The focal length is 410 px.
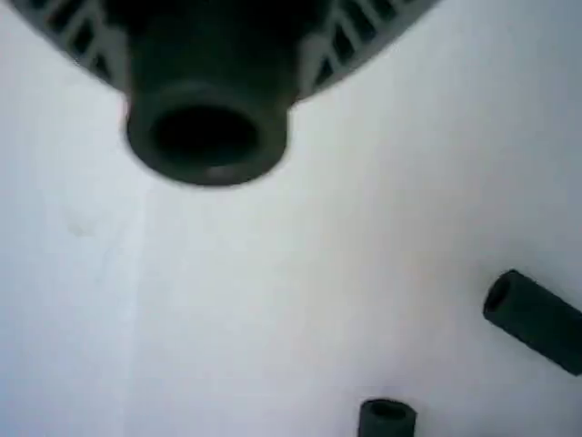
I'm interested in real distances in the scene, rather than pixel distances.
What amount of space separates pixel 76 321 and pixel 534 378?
1.008 ft

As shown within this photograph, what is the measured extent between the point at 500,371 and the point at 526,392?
0.021m

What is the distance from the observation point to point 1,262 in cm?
28.6

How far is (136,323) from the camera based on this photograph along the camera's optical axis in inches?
10.89

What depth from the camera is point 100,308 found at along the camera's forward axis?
0.279m

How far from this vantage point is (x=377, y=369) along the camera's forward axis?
27.2 cm

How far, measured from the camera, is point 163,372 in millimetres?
269

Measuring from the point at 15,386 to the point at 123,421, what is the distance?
0.075m

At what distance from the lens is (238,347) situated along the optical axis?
0.274 meters

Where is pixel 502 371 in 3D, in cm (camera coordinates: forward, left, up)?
(27.4, -13.4, -10.2)

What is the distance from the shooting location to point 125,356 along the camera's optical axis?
27.1 cm

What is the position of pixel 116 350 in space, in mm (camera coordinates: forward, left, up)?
(272, 122, -86)

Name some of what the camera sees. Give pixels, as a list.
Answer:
- black cylindrical sleeve (207, 137)

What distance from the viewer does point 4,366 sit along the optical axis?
267 millimetres

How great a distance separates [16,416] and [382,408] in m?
0.233
